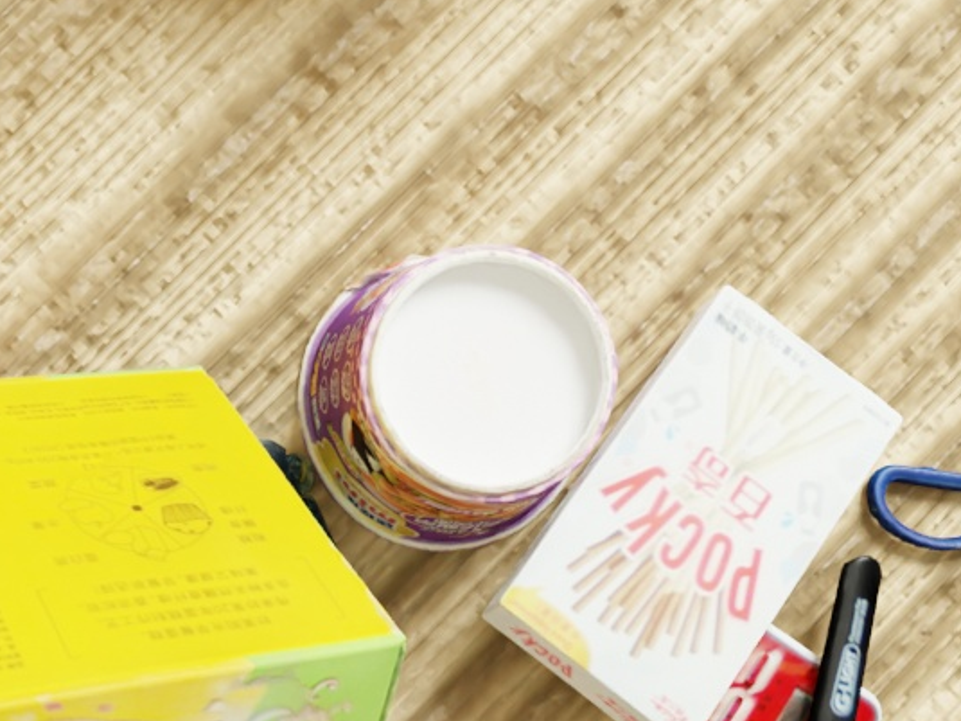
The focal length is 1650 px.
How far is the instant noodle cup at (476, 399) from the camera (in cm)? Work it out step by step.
Edges: (297, 397), (615, 397)
Physical span ≈ 11.1 cm
Apparent span = 615 - 297 = 318 px
Distance from the camera = focal length * physical span / apparent span = 1650 * 11.1 / 318 = 57.6 cm
